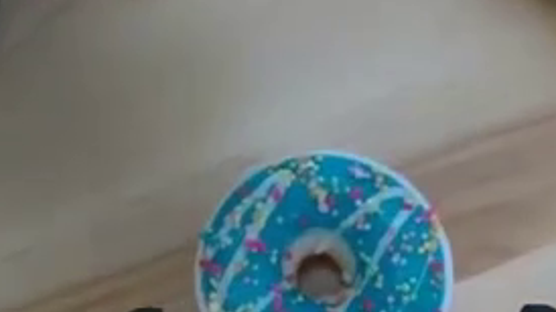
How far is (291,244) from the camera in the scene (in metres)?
0.132

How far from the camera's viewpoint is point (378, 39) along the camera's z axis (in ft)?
0.574

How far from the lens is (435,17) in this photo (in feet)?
0.579

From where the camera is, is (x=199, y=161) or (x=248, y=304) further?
(x=199, y=161)

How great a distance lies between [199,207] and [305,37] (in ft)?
0.173

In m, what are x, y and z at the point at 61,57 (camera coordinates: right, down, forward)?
(-0.056, -0.025, 0.175)

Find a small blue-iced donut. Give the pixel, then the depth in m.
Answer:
[323,276], 0.131 m

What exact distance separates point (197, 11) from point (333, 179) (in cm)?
6.9

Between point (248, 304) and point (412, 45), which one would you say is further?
point (412, 45)

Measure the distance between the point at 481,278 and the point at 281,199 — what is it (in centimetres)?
5.6

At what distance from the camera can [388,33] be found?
0.175m

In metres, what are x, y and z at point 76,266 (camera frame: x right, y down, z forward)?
(-0.049, 0.027, 0.157)

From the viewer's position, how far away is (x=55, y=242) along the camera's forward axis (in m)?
0.159

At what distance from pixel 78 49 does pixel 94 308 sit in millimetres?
68

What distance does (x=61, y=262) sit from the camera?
15.8 cm

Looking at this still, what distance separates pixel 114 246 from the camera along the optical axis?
0.521 feet

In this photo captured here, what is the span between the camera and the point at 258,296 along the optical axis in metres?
0.128
